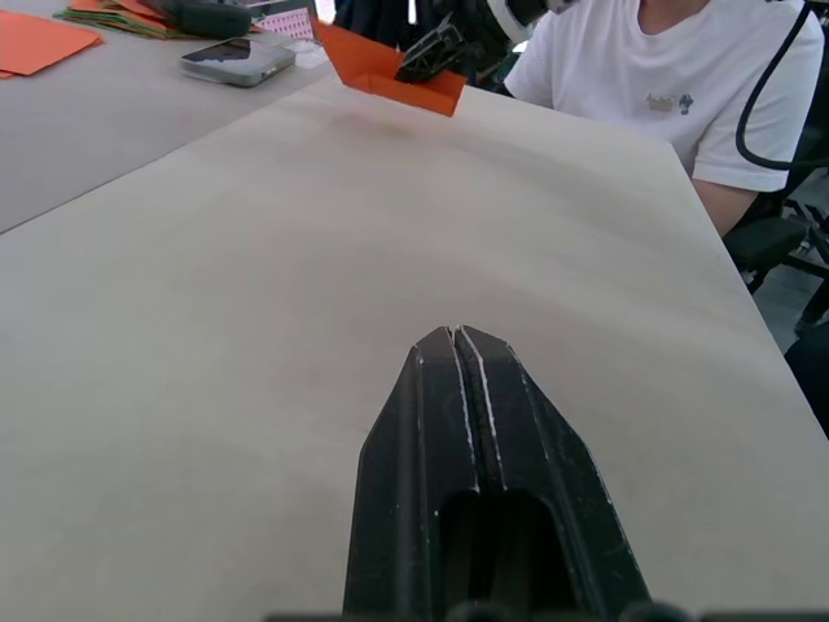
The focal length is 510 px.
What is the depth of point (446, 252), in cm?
27.5
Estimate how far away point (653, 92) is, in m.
0.800
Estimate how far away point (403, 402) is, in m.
0.072
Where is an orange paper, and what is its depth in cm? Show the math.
Position in the image: (367, 65)
Opposite edges: (374, 93), (392, 49)
Apparent size = √((392 − 374)² + (93 − 49)²) = 48 px
Physical size ≈ 3.8 cm
Distance from the camera = focal length × physical size ÷ apparent size = 510 × 3.8 ÷ 48 = 40.4 cm
